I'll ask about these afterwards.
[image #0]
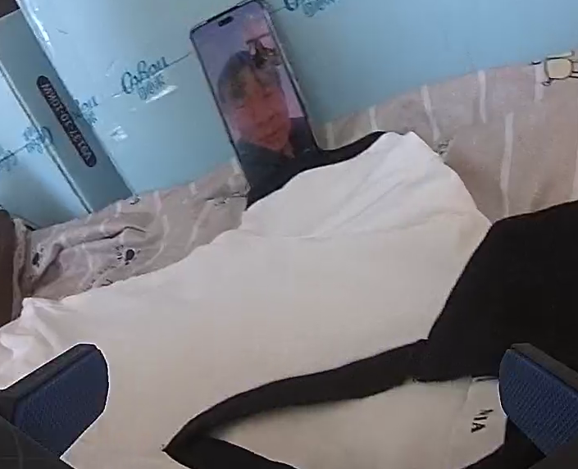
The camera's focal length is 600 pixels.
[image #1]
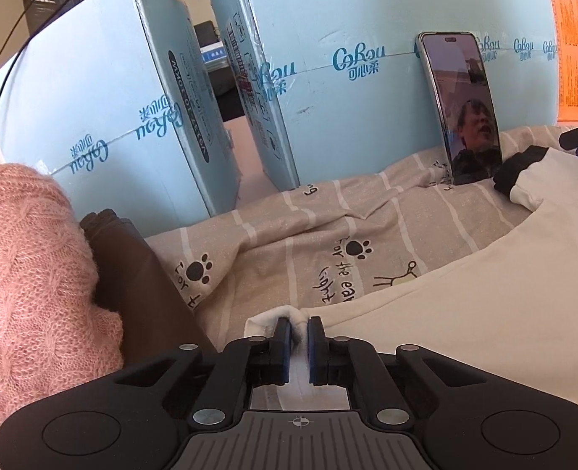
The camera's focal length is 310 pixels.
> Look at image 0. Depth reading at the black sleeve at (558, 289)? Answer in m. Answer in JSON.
{"result_m": 0.228}
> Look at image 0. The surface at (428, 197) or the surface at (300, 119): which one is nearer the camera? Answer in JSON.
{"result": "surface at (428, 197)"}
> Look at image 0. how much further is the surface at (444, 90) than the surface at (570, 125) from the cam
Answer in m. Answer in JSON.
{"result_m": 0.143}
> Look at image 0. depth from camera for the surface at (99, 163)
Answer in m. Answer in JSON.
{"result_m": 0.686}
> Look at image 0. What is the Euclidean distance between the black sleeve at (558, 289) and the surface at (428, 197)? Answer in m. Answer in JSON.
{"result_m": 0.111}
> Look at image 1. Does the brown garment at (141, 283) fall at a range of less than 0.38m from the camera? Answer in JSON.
{"result": true}
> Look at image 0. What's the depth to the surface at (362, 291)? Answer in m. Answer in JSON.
{"result_m": 0.301}
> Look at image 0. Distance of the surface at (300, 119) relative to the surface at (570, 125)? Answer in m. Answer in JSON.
{"result_m": 0.230}
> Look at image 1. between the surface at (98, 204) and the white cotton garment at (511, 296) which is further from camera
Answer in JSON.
{"result": "surface at (98, 204)"}
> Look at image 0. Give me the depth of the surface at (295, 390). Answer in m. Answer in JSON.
{"result_m": 0.265}
